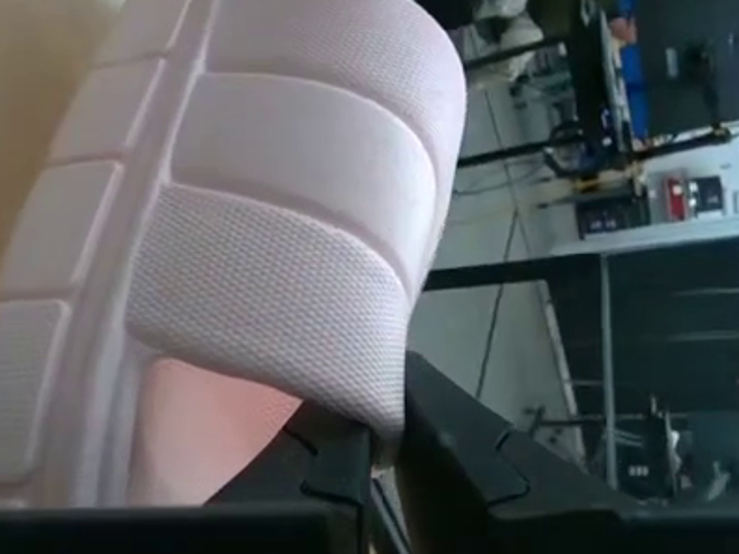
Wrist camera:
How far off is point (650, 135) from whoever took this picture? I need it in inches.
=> Around 110.5 inches
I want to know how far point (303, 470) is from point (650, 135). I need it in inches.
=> Around 121.8 inches
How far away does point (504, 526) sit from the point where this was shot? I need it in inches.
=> Around 2.3 inches
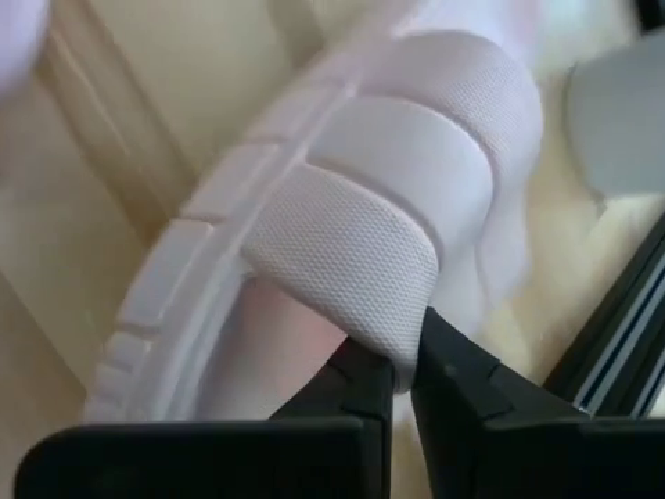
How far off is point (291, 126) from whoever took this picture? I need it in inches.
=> Around 3.9 inches
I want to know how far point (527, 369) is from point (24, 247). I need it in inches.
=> Around 9.4 inches
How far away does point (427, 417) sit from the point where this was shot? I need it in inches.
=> Around 3.4 inches
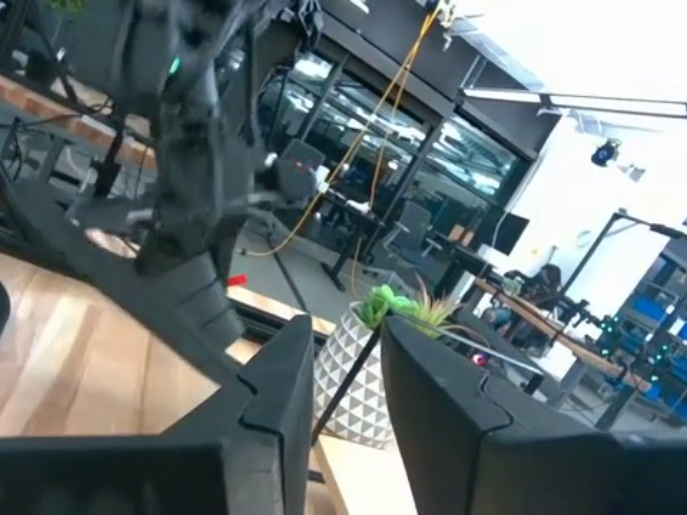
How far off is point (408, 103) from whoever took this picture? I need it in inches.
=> Around 186.5 inches
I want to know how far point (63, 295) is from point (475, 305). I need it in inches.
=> Around 145.5 inches
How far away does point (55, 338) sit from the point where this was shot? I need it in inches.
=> Around 16.0 inches
